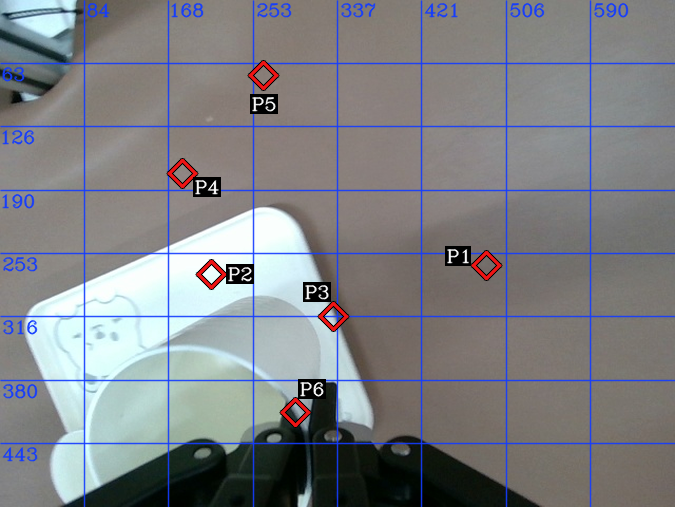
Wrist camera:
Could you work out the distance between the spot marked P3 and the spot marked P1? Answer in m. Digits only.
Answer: 0.129
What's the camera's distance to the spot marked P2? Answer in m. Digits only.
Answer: 0.366
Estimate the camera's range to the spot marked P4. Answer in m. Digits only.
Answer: 0.362
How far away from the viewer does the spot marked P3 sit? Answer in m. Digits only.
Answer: 0.343
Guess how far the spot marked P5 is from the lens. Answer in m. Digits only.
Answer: 0.336
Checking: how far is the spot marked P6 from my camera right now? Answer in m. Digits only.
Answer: 0.129
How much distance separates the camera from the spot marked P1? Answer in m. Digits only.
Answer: 0.316
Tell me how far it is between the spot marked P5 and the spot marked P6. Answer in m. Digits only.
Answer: 0.291
